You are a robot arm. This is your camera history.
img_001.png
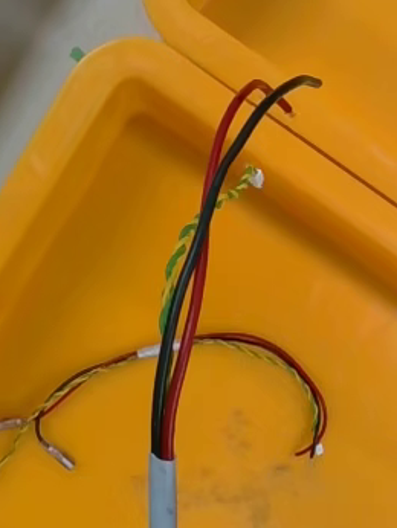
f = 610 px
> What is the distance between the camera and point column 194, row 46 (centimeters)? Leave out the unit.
22.0
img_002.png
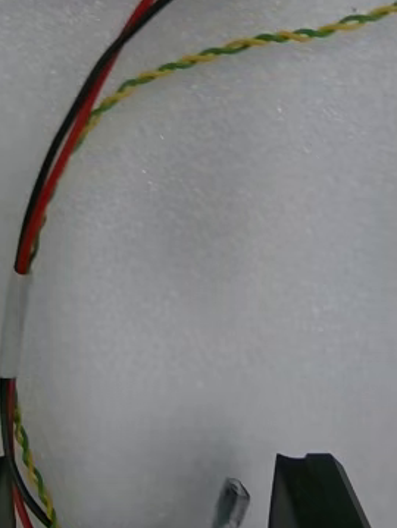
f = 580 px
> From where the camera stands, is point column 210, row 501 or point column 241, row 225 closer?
point column 241, row 225
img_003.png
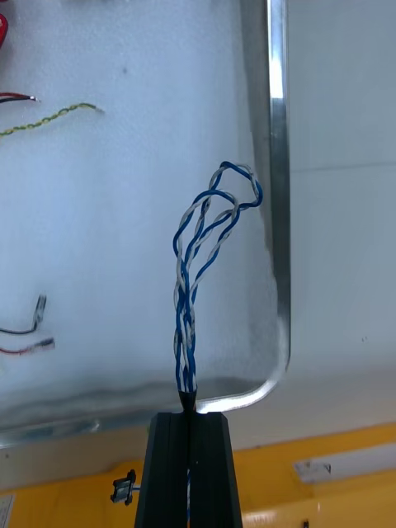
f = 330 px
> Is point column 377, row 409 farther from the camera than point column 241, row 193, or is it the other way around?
point column 377, row 409
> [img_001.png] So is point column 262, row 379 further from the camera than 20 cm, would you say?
Yes
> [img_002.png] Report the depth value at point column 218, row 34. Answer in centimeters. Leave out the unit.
11.4
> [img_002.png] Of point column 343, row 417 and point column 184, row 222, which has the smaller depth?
point column 184, row 222
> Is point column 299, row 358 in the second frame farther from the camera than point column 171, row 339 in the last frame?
No
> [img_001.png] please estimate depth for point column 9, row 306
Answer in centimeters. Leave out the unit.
29.2
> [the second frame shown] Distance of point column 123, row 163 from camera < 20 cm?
Yes
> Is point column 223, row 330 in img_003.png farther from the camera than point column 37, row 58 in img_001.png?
No
